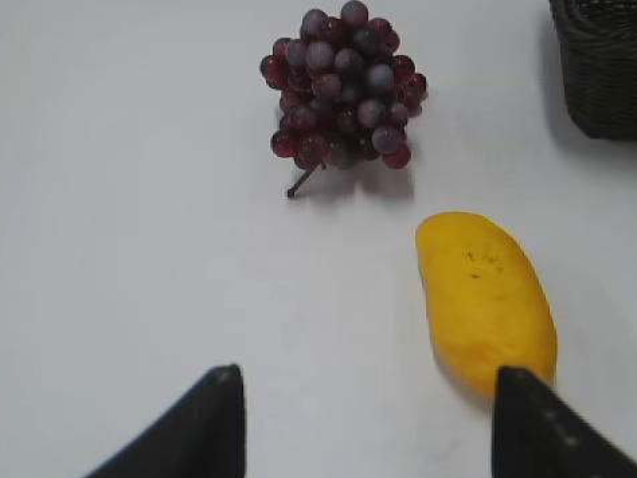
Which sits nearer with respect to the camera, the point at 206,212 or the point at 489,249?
the point at 489,249

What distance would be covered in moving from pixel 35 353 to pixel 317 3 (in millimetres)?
356

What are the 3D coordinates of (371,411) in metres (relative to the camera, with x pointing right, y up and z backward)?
(0.027, -0.088, -0.336)

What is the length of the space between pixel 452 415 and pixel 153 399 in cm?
15.3

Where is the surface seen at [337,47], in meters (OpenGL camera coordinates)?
(0.012, 0.116, -0.399)

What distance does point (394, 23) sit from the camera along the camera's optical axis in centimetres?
53.5

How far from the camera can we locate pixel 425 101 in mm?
475

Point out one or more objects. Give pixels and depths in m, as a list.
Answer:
- mango (484, 297): 0.319 m

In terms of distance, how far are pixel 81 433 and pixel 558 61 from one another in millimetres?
410

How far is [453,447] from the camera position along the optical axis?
0.32 meters

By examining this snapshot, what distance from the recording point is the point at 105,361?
1.191 feet

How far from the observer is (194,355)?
1.188 feet

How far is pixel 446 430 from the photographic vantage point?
327 millimetres

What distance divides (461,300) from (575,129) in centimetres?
19.6

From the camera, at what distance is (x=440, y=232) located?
0.35 metres

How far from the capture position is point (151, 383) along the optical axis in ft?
1.16

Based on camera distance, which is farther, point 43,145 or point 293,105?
point 43,145

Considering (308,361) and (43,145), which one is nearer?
(308,361)
